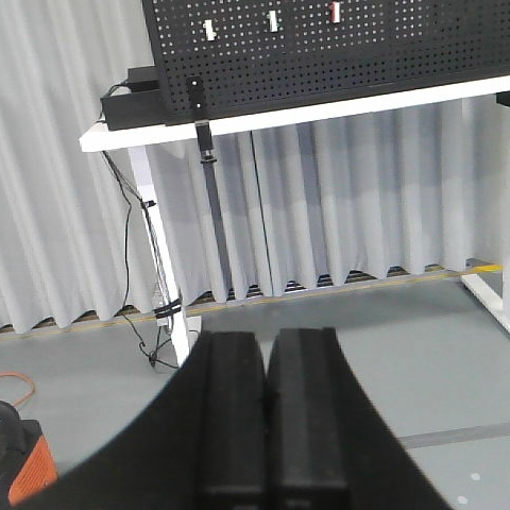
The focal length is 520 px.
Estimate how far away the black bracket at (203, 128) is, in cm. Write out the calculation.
Actual span ≈ 17.5 cm
Edges: (194, 77), (209, 161)
Span in the image = √((209 − 194)² + (161 − 77)²) = 85 px
Distance = focal length × actual span ÷ span in the image = 520 × 17.5 ÷ 85 = 107.1 cm
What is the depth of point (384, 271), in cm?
202.9
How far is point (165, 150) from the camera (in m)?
1.81
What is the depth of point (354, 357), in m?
1.64
